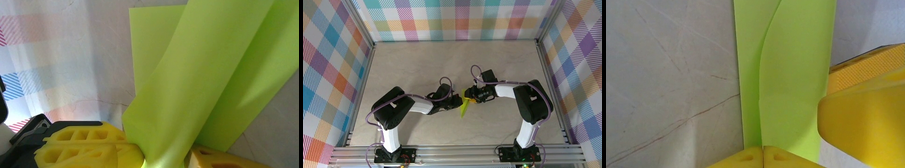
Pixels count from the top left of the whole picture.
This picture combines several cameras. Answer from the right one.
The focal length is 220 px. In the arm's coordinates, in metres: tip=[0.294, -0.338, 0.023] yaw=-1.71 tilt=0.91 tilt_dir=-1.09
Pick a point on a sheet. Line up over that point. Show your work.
Sheet: pixel (793, 67)
Where the gripper would land: (763, 158)
Error right in the picture ≈ 0.019 m
Error up in the picture ≈ 0.038 m
Picture right, in the arm's axes = (cos(yaw), sin(yaw)) = (cos(-1.71), sin(-1.71)) = (-0.139, -0.990)
Picture up, in the arm's axes = (-sin(yaw), cos(yaw)) = (0.990, -0.139)
Move = error right × picture right + error up × picture up = 0.019 × (-0.139, -0.990) + 0.038 × (0.990, -0.139) = (0.035, -0.024) m
New position = tip + move = (0.294, -0.338) + (0.035, -0.024) = (0.329, -0.362) m
Length of the move = √(0.035² + (-0.024)²) = 0.042 m
Already lined up (within 0.02 m)? 0.042 ≥ 0.02, so no
